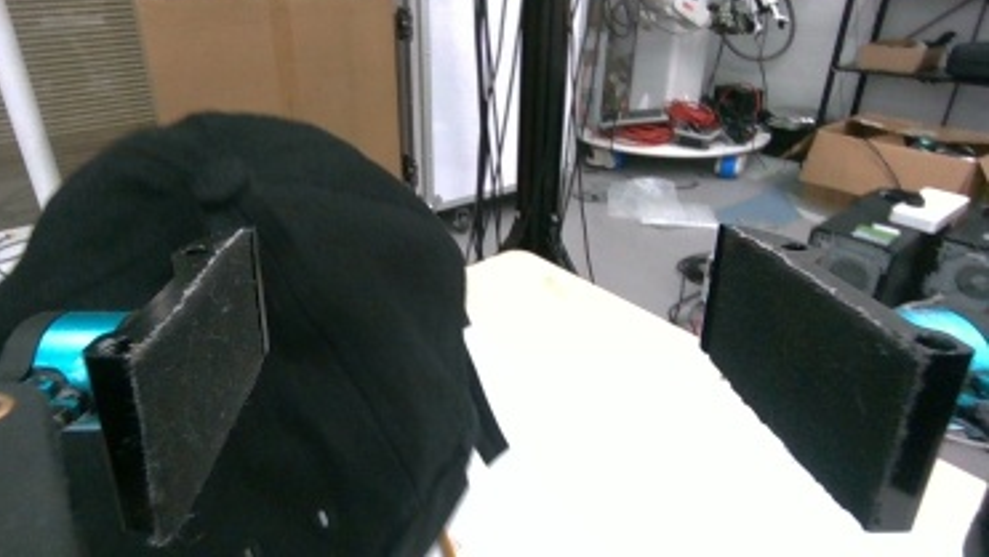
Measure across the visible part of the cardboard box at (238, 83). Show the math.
Real size ≈ 75.9 cm
Edge pixels: (151, 87), (399, 77)
Size in the image = √((399 - 151)² + (87 - 77)²) = 248 px
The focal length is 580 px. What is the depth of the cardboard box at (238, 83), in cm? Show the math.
Distance = focal length · real size / size in the image = 580 · 75.9 / 248 = 177.5 cm
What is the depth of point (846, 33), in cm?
281.6
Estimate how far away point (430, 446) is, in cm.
18.6
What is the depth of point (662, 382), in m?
0.454
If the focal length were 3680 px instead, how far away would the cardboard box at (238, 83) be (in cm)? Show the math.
Distance = focal length · real size / size in the image = 3680 · 75.9 / 248 = 1126.3 cm
